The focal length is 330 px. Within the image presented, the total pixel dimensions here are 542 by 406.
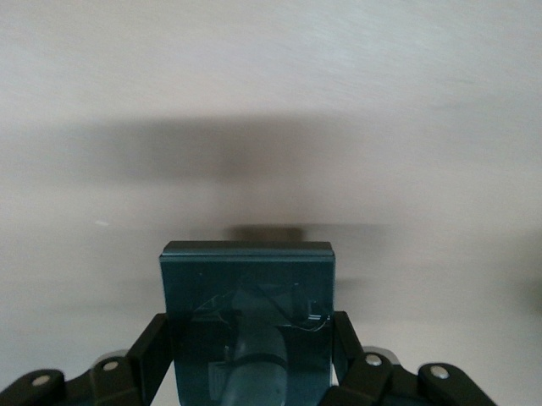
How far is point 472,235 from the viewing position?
0.163 m

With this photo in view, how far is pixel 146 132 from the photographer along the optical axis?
15.4cm

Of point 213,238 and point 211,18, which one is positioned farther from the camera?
point 213,238

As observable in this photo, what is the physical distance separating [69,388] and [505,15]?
0.214 meters

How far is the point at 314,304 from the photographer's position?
0.417 feet

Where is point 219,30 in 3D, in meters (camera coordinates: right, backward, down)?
(-0.023, -0.140, -0.075)

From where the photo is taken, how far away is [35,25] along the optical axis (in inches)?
5.60

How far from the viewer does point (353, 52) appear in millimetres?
140

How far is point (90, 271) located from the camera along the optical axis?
179mm

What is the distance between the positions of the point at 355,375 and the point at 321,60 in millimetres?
123

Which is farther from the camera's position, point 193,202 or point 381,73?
point 193,202

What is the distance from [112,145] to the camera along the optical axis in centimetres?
15.7

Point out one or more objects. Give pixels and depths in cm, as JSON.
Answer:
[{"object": "phone", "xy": [247, 288], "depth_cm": 12.6}]

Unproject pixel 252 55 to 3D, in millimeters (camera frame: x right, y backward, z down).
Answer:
(-9, -142, -65)

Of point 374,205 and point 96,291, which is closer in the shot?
point 374,205

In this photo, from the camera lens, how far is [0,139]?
0.158 m

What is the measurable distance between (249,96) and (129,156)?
0.065 meters

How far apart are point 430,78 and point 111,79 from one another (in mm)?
142
